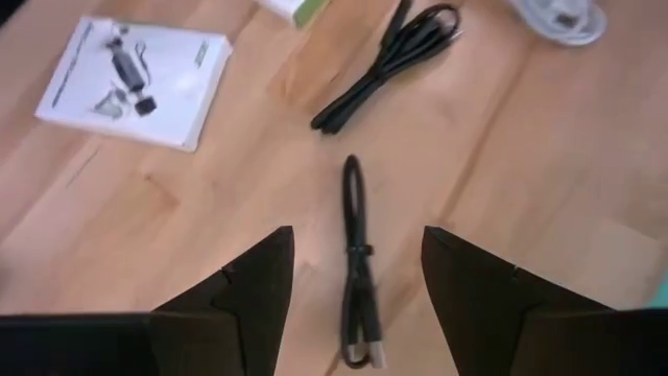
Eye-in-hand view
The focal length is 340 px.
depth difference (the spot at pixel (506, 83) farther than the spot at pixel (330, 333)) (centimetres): 3.0
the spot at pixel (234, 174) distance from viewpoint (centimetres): 21.5
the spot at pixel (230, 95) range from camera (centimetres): 23.1
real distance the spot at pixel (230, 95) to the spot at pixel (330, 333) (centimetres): 16.5
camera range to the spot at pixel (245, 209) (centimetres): 20.8
